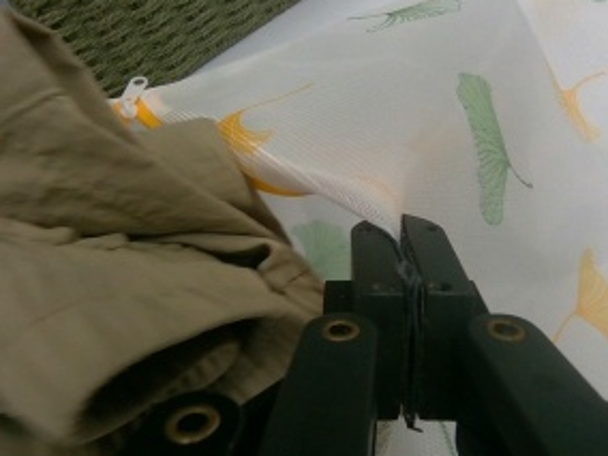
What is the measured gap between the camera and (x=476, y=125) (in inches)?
9.86

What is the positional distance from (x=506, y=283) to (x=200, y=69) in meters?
0.260

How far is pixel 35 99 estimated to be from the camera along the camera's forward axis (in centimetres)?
13.2

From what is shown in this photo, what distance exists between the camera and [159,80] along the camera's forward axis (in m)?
0.338

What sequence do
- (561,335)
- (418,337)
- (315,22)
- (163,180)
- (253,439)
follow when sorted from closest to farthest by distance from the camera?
(253,439), (418,337), (163,180), (561,335), (315,22)

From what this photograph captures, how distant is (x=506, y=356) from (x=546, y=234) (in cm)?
21.5

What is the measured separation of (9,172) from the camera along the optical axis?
0.467 ft

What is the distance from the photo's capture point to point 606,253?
0.793ft

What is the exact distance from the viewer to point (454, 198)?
9.67 inches

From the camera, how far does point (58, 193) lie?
0.492 feet

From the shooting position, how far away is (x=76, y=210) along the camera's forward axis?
156mm

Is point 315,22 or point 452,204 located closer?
point 452,204

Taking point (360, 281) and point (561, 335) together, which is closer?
point (360, 281)

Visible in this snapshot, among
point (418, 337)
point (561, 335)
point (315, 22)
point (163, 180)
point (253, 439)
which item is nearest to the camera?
point (253, 439)

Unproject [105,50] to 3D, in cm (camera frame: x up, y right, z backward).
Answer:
(11.1, -12.2, -30.3)

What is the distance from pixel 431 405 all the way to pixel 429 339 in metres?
0.012

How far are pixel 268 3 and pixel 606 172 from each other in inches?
10.12

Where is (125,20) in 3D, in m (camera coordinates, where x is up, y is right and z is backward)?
(0.127, -0.108, -0.296)

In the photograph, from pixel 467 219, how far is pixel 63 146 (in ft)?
0.628

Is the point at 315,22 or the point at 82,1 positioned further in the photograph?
the point at 315,22

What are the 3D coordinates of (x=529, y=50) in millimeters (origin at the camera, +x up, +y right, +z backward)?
(108, 137, -268)

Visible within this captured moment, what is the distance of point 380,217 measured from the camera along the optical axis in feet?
0.413

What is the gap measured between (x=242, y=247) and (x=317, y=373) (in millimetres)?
111
